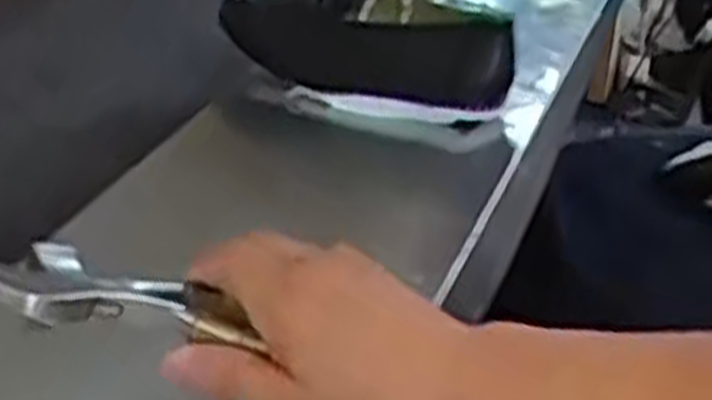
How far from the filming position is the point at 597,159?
3.282ft

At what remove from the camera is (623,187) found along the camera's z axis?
93.0 cm

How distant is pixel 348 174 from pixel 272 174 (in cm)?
6.6

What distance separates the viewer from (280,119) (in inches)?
32.55

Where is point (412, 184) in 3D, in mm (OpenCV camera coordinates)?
(40, -11, 797)

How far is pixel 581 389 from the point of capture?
1.389ft

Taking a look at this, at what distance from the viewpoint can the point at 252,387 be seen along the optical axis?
0.45 meters

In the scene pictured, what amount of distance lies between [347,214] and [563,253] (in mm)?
222

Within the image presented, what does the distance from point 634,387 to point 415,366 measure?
0.08m

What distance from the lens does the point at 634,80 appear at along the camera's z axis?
233.5 cm

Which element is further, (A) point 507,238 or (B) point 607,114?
(B) point 607,114

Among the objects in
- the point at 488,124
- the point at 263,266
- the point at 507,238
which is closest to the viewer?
the point at 263,266

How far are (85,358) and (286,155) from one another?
358 mm

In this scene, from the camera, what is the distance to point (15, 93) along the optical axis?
3.014 feet

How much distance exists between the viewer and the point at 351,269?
47.1cm

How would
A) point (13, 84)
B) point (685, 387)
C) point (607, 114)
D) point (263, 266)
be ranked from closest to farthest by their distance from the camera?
1. point (685, 387)
2. point (263, 266)
3. point (13, 84)
4. point (607, 114)

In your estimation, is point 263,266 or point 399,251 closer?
point 263,266

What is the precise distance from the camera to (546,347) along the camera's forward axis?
44.2 cm

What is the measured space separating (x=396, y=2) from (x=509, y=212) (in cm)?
39.4

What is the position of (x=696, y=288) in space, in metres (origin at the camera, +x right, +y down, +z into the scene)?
(0.284, 0.074, 0.947)

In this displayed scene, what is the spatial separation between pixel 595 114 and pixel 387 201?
1.76 meters

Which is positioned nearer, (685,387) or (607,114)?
(685,387)

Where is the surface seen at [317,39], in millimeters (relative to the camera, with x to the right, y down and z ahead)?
(-27, -112, 793)
